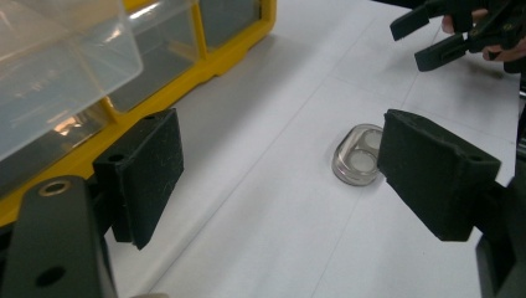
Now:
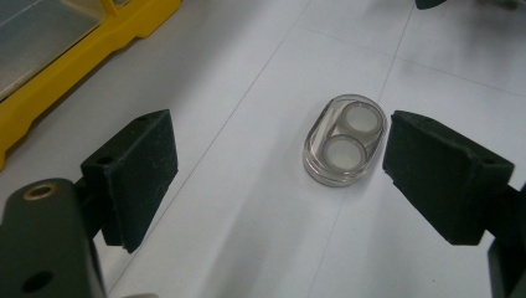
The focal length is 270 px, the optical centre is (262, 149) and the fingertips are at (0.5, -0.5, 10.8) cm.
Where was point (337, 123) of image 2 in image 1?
[358, 142]
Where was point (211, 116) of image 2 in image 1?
[265, 133]
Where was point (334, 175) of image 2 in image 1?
[355, 175]
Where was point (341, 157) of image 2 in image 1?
[360, 163]
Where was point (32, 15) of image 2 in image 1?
[151, 56]
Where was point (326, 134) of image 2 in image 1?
[350, 149]
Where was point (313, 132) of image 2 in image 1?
[340, 146]
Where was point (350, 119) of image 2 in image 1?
[367, 140]
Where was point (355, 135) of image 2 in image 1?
[370, 150]
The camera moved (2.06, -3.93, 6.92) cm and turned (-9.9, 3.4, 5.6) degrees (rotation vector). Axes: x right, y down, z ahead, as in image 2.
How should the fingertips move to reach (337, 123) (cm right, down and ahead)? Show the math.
In image 1: (358, 142)
Lens distortion: small
Without the rotation = (358, 142) rotated by (9.9, -3.4, -5.6) degrees = (339, 87)
Disparity in y = 87 - 123 = -36 px
Pixels from centre = 87 - 149 = -62 px
Depth = (focal length · move down - pixels from centre · move ahead) / disparity = (270 · (-3.93) - (-62) · 6.92) / (-36) = (-1061.1 - (-429.04)) / (-36) = -632.06 / (-36) = 17.6 cm
Right of the camera = (x - centre x) · depth / focal length = (337 - 262) · 17.6 / 270 = 4.9 cm
Down from the camera = (y - centre y) · depth / focal length = (123 - 149) · 17.6 / 270 = -1.7 cm
Offset = (right, down, depth) - fingertips = (4.9, -1.7, 17.6) - (0.5, -0.5, 10.8) = (4.4, -1.2, 6.8) cm
Between the fingers? no
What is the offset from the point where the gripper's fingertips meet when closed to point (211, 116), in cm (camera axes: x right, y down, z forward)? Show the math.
In image 1: (265, 133)
Lens distortion: small
Without the rotation = (265, 133) rotated by (9.9, -3.4, -5.6) degrees = (245, 86)
Disparity in x = 245 - 211 = 34 px
Pixels from centre = 245 - 262 = -17 px
Depth = (focal length · move right - pixels from centre · move ahead) / disparity = (270 · 2.06 - (-17) · 6.92) / 34 = (556.2 - (-117.64)) / 34 = 673.84 / 34 = 19.8 cm
Right of the camera = (x - centre x) · depth / focal length = (211 - 262) · 19.8 / 270 = -3.7 cm
Down from the camera = (y - centre y) · depth / focal length = (116 - 149) · 19.8 / 270 = -2.4 cm
Offset = (right, down, depth) - fingertips = (-3.7, -2.4, 19.8) - (0.5, -0.5, 10.8) = (-4.2, -1.9, 9.0) cm
Between the fingers? no
